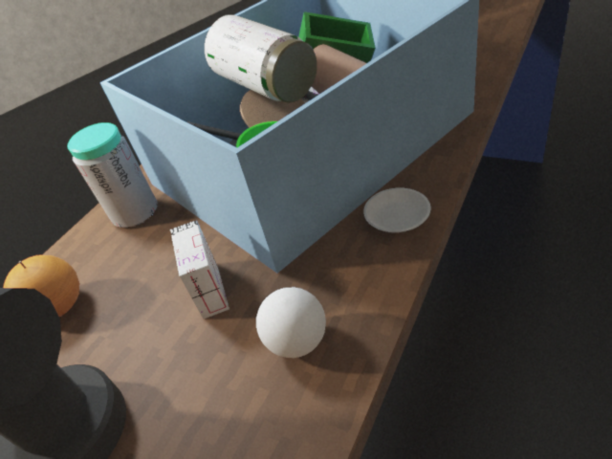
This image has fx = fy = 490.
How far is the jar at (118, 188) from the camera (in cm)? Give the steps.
True size ≈ 14.0 cm
Opposite edges: (87, 127), (137, 224)
Size in pixels = √((137 - 87)² + (224 - 127)²) = 109 px
Distance = focal length × true size / size in pixels = 490 × 14.0 / 109 = 62.9 cm
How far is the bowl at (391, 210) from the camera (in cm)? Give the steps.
True size ≈ 7.7 cm
Opposite edges: (364, 210), (429, 210)
Size in pixels = 429 - 364 = 65 px
Distance = focal length × true size / size in pixels = 490 × 7.7 / 65 = 58.0 cm
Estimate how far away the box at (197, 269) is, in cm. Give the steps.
True size ≈ 10.5 cm
Opposite edges: (181, 225), (215, 314)
Size in pixels = √((215 - 181)² + (314 - 225)²) = 95 px
Distance = focal length × true size / size in pixels = 490 × 10.5 / 95 = 54.2 cm
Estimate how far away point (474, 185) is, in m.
2.03
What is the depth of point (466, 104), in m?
0.71
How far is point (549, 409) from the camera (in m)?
1.32
